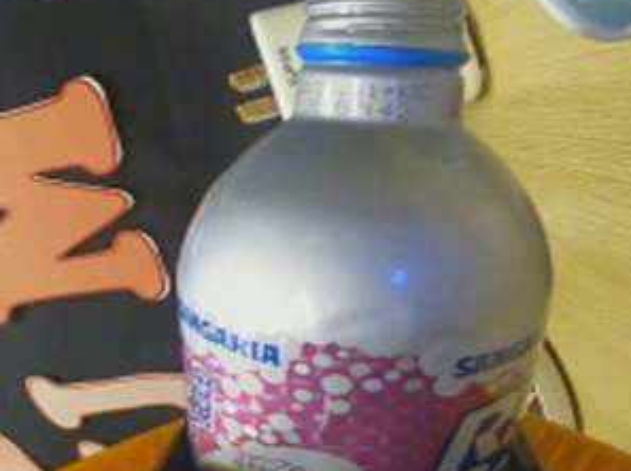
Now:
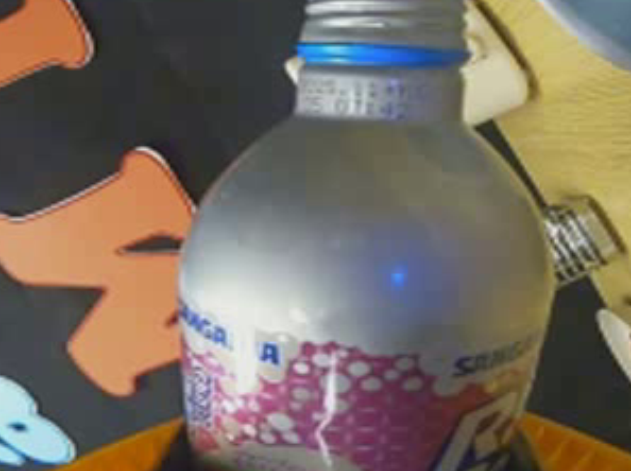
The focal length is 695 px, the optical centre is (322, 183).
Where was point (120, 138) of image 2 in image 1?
[67, 64]
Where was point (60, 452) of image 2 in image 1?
out of view
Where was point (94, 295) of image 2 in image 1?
out of view
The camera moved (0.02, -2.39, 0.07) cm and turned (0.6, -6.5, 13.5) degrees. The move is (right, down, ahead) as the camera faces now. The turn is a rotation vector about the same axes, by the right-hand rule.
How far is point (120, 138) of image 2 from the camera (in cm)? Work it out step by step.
Match in image 1: (67, 64)
Lens distortion: too large to triangulate
Depth by eye ≈ 81.2 cm
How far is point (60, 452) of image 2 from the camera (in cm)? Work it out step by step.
Match in image 1: out of view, so can't triangulate
Depth by eye ≈ 94.3 cm
